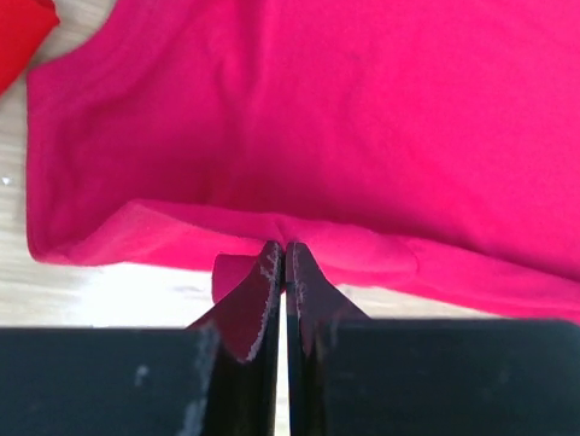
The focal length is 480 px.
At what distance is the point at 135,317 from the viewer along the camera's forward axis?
0.981 feet

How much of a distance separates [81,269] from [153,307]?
0.162ft

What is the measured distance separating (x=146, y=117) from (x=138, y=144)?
16 mm

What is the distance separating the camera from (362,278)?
0.345 m

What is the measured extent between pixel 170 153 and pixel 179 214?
1.44 inches

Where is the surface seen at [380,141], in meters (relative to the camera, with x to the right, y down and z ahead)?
(0.064, -0.054, 0.335)

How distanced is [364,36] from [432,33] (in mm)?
56

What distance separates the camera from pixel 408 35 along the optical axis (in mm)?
328

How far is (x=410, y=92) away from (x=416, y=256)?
121 millimetres

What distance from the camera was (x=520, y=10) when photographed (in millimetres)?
358

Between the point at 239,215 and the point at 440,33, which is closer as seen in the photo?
the point at 239,215

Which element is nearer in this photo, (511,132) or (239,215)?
(239,215)

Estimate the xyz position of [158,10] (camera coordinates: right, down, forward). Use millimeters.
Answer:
(-74, -117, 262)

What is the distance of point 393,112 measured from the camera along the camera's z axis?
1.098ft

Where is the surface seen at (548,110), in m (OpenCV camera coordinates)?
(0.217, -0.090, 0.388)

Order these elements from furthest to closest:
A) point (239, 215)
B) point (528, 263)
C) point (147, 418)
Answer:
point (528, 263), point (239, 215), point (147, 418)

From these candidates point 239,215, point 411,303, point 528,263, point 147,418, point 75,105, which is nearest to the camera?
point 147,418

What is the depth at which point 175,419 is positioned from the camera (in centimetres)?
3.1

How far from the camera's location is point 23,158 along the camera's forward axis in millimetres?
259

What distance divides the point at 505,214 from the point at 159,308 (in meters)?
0.283

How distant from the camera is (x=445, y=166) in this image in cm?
36.0

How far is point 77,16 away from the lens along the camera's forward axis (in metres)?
0.254

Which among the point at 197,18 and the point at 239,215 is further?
the point at 239,215
